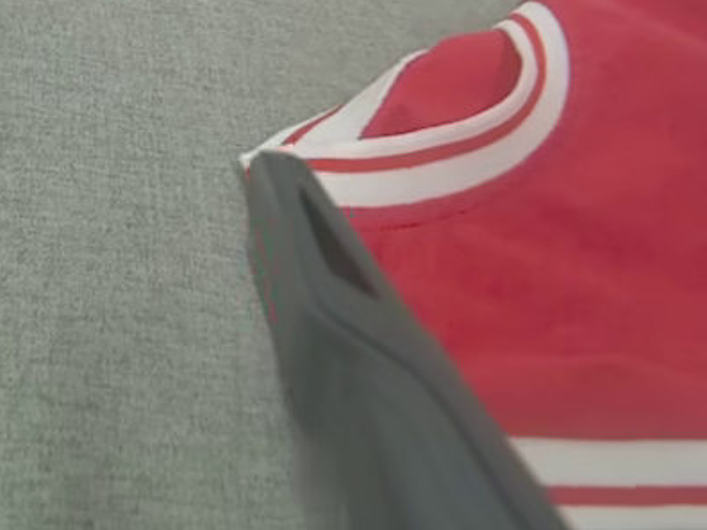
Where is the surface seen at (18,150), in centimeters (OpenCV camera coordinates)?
(-7.7, -2.6, 19.2)

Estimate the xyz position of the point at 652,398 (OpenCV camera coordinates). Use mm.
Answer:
(59, 27, 208)

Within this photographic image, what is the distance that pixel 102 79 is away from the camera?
21.9 centimetres

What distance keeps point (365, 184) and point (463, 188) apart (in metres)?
0.025

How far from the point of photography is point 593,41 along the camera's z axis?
0.255m

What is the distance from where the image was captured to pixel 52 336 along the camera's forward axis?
16.8cm

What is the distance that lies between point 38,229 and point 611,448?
12.5cm

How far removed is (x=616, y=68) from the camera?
0.253 meters

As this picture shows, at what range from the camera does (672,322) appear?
23.4 cm

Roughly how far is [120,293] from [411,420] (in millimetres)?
115

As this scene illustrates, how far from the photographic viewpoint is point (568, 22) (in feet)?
0.844

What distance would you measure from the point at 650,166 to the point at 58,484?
17.0cm

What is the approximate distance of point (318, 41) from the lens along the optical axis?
26.8 cm

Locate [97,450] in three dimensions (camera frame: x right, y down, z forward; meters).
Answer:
(-0.047, 0.036, 0.161)

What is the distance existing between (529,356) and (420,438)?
13.9 centimetres

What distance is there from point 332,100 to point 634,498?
0.120m

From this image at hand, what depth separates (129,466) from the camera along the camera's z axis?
162 millimetres

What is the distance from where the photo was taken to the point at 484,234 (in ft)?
0.731
